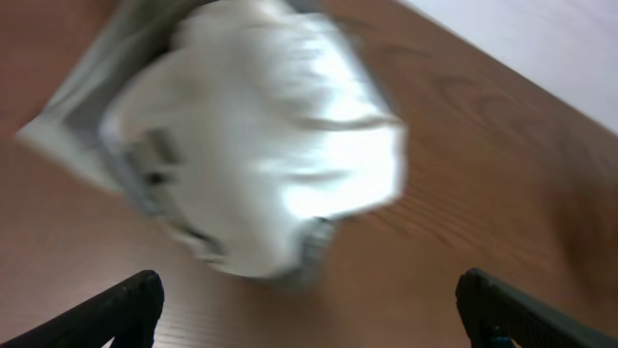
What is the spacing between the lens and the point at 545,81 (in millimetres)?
610

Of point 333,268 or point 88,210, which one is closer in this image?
point 88,210

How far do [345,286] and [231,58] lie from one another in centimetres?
30.2

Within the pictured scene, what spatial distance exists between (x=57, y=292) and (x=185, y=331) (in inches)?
4.68

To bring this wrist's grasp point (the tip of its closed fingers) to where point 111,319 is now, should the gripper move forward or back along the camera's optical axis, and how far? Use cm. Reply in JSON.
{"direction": "back", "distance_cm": 2.4}

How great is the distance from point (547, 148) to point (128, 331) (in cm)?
74.5

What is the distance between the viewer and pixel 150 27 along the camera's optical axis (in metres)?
0.324

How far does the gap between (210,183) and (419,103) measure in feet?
1.252

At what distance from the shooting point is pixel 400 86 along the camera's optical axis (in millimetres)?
470

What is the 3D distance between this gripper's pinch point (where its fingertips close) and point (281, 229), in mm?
138

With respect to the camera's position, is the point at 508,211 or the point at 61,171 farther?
the point at 508,211

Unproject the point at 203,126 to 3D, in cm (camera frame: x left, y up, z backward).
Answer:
(6.8, 3.0, -19.8)

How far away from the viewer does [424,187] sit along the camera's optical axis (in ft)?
1.531

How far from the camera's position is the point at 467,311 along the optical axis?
0.298ft

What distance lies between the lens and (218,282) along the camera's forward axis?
13.11 inches

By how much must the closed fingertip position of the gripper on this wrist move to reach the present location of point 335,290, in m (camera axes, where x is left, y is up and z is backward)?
(-0.031, -0.110, -0.293)

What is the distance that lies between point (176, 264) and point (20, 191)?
14.8 centimetres

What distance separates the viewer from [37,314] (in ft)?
0.882

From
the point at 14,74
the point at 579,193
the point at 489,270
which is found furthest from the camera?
the point at 579,193

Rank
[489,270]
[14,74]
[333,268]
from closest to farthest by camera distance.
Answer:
[14,74], [333,268], [489,270]

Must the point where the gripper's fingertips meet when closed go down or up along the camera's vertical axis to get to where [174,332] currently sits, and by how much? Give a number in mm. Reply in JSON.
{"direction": "down", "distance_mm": 124}

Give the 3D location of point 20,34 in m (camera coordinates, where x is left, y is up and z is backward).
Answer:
(0.267, 0.128, -0.286)

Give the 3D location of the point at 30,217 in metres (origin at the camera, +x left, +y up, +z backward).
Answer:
(0.248, -0.039, -0.274)

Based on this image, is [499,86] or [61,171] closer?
[61,171]

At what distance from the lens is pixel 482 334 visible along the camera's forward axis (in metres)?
0.084

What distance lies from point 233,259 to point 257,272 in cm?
2.9

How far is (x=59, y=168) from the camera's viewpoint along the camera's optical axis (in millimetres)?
286
